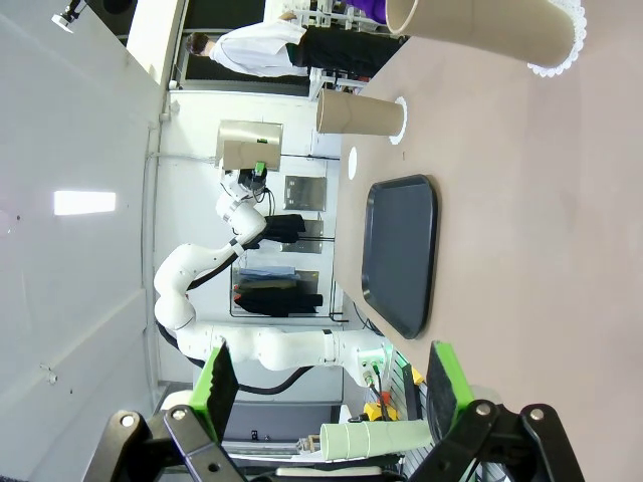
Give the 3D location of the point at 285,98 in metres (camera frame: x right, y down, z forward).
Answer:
(-0.515, -1.923, 4.326)

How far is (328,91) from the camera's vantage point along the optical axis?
0.61m

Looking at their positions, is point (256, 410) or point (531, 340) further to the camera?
point (256, 410)

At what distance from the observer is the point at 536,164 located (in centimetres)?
30.5

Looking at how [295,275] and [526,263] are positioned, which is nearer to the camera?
[526,263]

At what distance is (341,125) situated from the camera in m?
0.64

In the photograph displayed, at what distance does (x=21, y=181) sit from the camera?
164.3cm

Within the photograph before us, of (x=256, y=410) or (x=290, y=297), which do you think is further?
(x=256, y=410)

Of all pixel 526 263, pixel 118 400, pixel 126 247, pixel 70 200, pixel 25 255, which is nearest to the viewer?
pixel 526 263

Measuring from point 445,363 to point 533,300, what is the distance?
9.66 inches

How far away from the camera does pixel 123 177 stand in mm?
3222

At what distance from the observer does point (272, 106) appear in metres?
4.30

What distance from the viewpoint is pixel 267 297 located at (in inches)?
166.40

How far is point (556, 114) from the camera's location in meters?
0.27

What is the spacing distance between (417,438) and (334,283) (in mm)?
3771

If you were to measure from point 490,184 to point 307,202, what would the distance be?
4102mm

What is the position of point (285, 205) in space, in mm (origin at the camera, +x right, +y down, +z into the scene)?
(-495, -552, 4386)

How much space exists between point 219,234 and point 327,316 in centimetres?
166.4

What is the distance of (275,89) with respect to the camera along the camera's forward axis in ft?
14.17

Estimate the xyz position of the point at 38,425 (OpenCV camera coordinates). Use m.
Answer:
(-1.918, 1.163, 1.672)

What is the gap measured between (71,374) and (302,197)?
10.495ft

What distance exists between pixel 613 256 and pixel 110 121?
3.58 meters

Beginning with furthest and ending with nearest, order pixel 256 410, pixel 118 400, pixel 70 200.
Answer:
1. pixel 256 410
2. pixel 118 400
3. pixel 70 200
